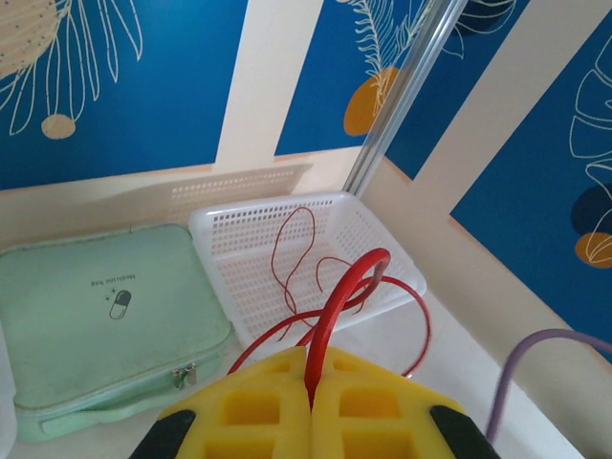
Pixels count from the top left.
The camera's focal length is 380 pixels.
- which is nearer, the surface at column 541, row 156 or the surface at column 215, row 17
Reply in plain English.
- In this photo, of the surface at column 541, row 156 and the surface at column 215, row 17, the one closer to the camera is the surface at column 215, row 17.
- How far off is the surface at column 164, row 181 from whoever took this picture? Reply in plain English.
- In camera coordinates, the surface at column 164, row 181 has a depth of 0.615 m.
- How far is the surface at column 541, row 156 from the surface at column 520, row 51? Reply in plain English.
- The distance from the surface at column 541, row 156 to the surface at column 520, row 51 is 0.180 m.
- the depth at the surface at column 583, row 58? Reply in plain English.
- From where the picture was taken, the surface at column 583, row 58 is about 0.566 m away.
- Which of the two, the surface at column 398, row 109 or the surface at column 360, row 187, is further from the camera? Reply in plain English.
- Given the surface at column 398, row 109 and the surface at column 360, row 187, the farther one from the lens is the surface at column 360, row 187.
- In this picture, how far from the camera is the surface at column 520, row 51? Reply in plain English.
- The z-distance from the camera to the surface at column 520, row 51 is 0.626 m.
